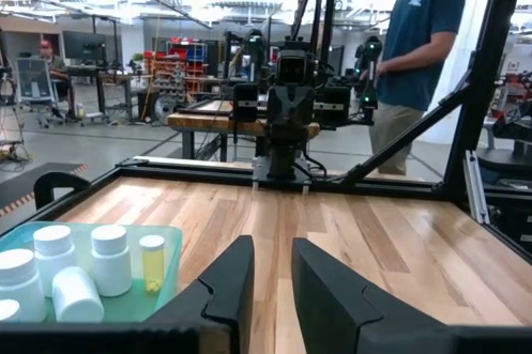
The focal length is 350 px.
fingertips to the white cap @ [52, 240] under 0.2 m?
no

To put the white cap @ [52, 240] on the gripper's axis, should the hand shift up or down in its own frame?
down

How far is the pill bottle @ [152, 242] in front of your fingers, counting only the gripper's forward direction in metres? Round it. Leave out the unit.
0.24

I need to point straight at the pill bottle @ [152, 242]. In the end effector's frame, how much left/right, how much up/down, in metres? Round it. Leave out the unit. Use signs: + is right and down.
[-0.11, 0.12]

